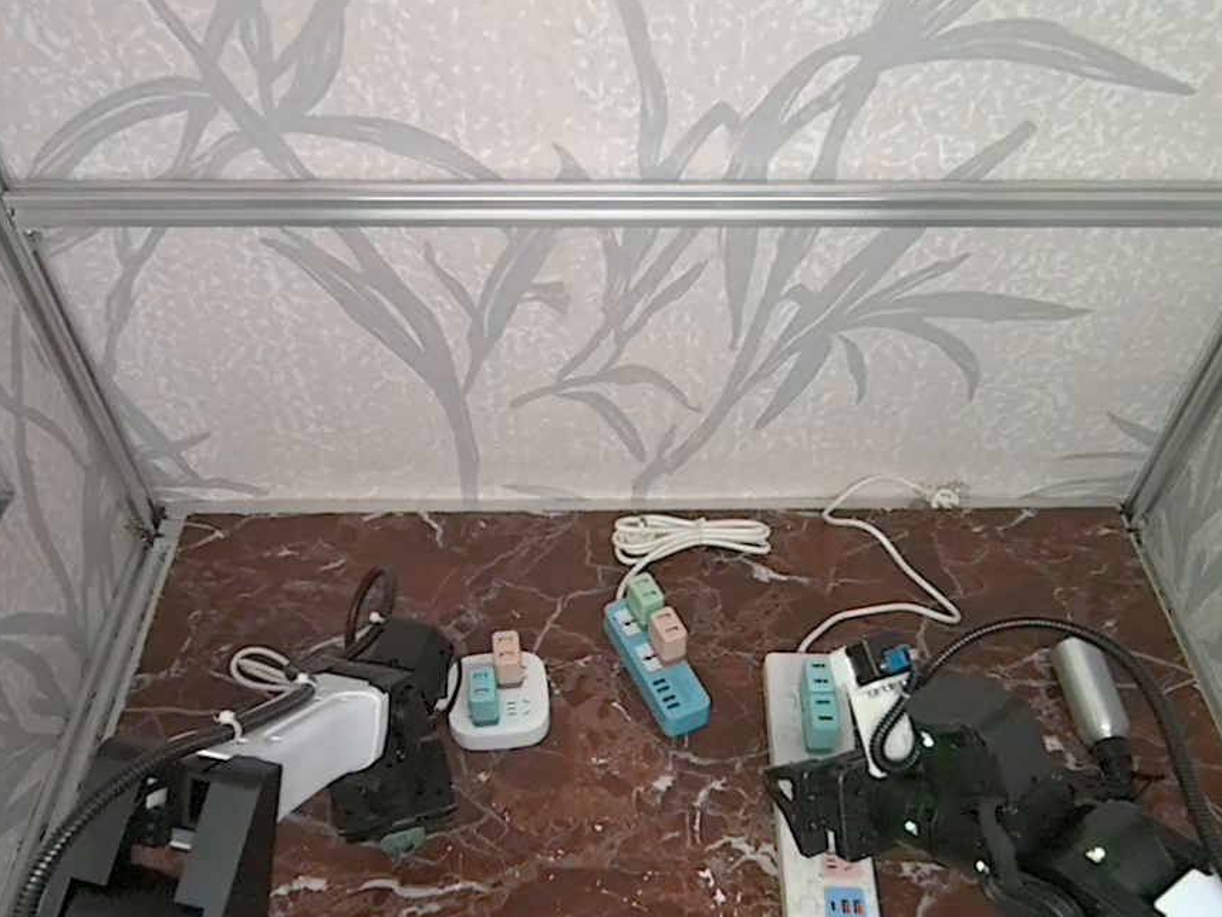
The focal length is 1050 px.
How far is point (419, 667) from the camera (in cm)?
82.8
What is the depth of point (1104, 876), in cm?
54.9
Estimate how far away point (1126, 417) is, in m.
1.199
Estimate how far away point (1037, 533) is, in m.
1.237
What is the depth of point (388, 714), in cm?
72.7
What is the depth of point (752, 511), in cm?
125.9
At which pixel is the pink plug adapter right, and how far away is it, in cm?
(668, 633), 103.8 cm
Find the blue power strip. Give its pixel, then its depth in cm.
(669, 694), 104.8 cm
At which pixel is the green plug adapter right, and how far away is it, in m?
(645, 597), 1.070 m
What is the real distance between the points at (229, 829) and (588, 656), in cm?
62.9
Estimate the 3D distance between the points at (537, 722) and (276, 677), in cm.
27.6
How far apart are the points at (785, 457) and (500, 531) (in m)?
0.350
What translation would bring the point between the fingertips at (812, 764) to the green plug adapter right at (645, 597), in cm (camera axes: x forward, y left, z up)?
26.5, 11.6, 12.9
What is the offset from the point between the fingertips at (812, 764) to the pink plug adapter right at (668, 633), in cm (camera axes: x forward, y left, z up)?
23.3, 9.5, 9.4
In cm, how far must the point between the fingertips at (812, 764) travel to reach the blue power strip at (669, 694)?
26.2
